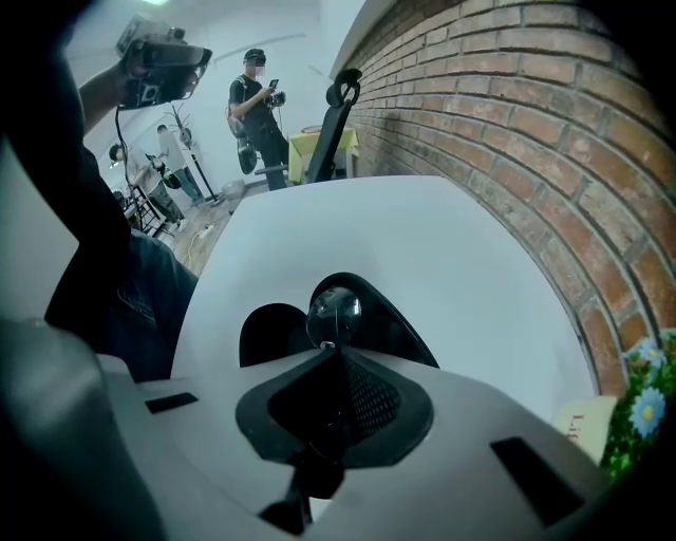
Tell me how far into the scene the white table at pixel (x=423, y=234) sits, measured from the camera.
0.247 m

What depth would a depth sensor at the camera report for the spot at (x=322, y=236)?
0.255 m

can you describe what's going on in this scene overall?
a fisheye camera on a gripper looks across a white table beside a curved-looking brick wall. someone at the left has an arm raised near a dark device, and a person in black stands in the background looking at a phone. a couple more people are further back on the left, and there are blue and white flowers at the lower right.

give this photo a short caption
gripper view over a white tabletop

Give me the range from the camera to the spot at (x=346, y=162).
1.515 m

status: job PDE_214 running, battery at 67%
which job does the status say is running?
the job running is PDE_214.

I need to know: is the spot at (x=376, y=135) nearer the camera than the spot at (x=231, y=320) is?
no

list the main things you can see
white table, brick wall, gripper, people, flowers, yellow-green tablecloth, black chair-like object

